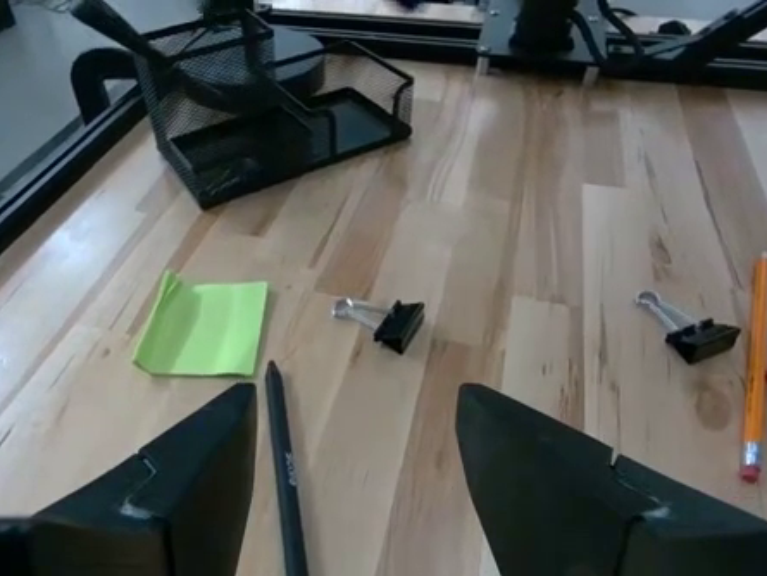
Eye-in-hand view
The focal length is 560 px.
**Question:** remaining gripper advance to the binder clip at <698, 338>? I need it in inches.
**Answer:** 7.8 inches

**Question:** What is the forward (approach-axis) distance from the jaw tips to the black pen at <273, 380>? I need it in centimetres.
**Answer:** 19.2 centimetres

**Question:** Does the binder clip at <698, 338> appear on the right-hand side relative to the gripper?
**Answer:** yep

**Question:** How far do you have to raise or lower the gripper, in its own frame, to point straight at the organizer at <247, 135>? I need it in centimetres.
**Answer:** up 3.7 centimetres

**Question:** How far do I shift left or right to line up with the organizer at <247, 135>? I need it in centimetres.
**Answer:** left 7.2 centimetres

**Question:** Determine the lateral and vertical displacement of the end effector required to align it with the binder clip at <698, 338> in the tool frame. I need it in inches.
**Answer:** right 8.2 inches, down 2.6 inches

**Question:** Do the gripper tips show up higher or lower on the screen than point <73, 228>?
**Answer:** lower

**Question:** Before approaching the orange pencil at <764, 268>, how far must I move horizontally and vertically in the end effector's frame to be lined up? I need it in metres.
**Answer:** right 0.287 metres, down 0.041 metres

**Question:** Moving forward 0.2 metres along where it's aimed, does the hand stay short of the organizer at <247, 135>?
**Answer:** yep

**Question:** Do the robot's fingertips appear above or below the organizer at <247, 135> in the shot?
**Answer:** below

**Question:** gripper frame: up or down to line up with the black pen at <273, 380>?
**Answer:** down

